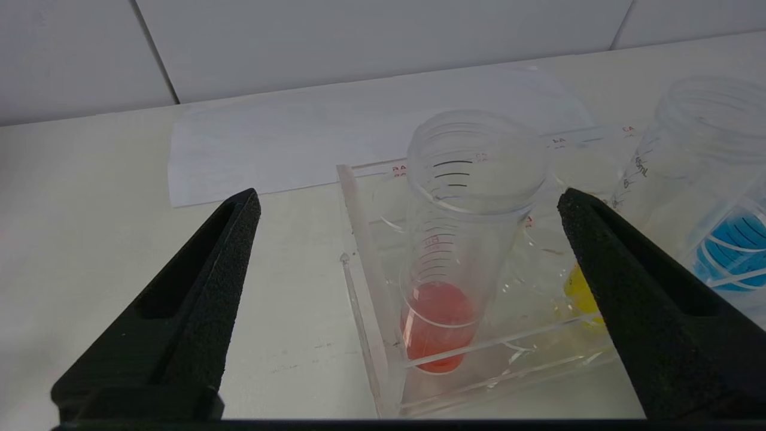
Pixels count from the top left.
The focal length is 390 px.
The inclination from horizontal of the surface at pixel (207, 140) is 3°.
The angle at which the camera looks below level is 51°.
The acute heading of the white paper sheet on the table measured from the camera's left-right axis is 15°.
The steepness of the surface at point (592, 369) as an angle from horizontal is 0°.
